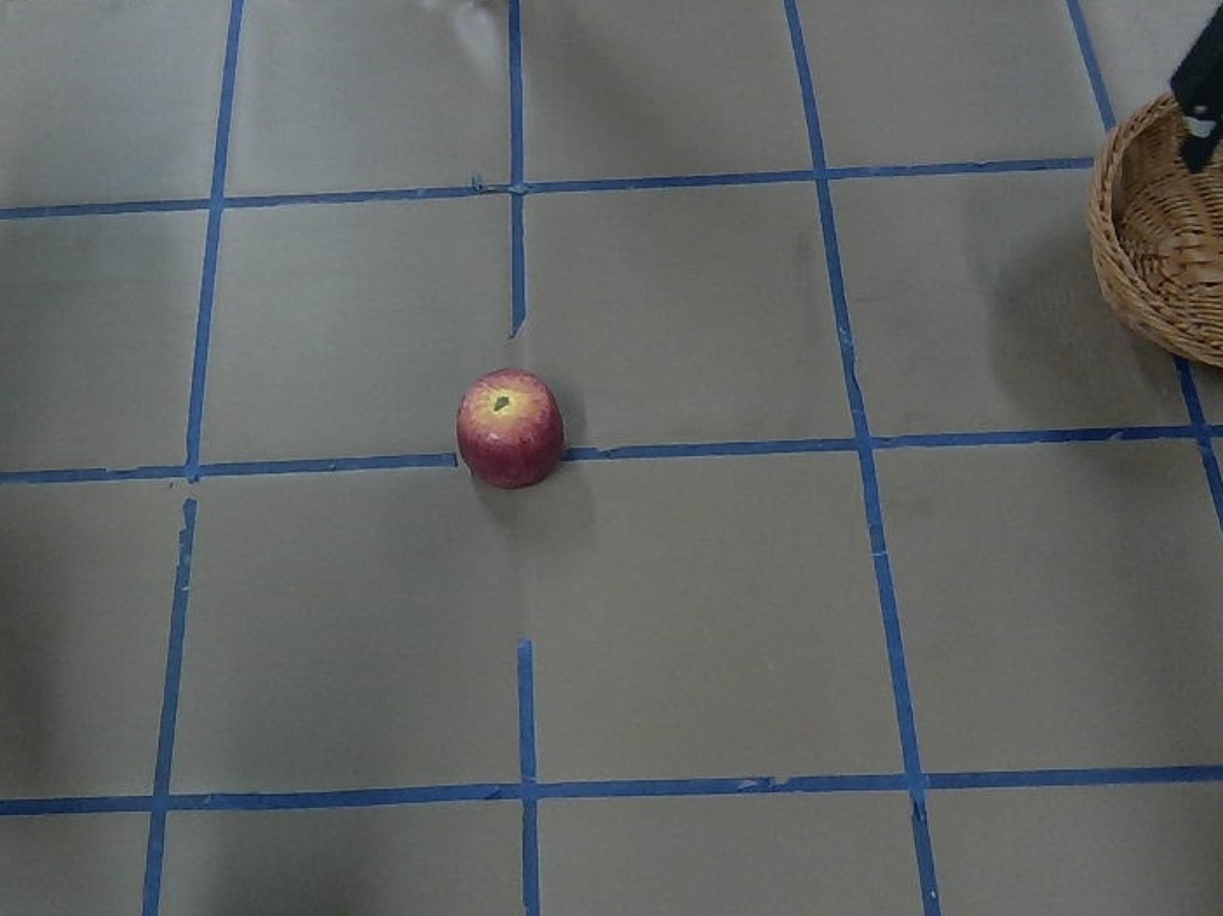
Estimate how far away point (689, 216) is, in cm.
95.7
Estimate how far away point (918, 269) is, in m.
0.936
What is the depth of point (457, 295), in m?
0.946
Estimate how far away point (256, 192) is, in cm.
99.3
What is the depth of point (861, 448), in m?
0.872
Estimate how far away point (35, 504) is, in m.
0.896
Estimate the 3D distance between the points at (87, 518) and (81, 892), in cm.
26.2
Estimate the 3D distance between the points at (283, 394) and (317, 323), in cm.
6.7
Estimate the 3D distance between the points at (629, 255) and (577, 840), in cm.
44.3
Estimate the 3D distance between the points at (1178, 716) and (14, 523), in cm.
80.5
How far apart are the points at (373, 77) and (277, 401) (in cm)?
31.6
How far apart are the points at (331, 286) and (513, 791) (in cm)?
41.3
